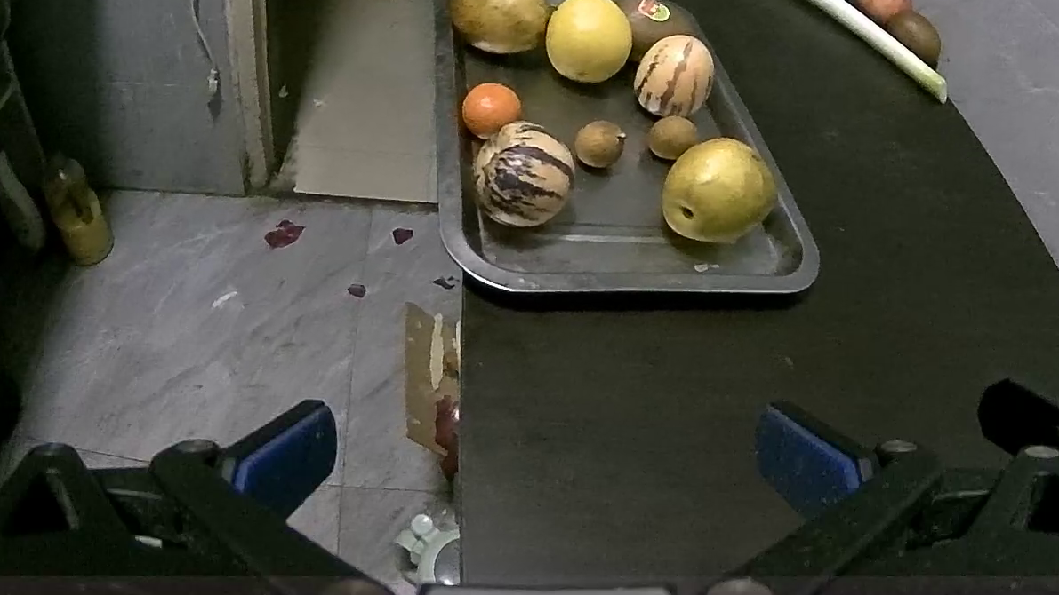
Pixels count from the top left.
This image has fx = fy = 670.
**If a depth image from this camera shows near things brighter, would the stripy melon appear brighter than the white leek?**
yes

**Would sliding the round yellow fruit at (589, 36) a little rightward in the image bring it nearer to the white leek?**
yes

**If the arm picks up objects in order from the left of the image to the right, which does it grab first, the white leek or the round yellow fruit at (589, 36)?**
the round yellow fruit

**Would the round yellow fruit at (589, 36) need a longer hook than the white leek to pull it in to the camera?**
no

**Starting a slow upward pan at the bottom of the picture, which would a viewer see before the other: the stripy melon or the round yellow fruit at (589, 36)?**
the stripy melon

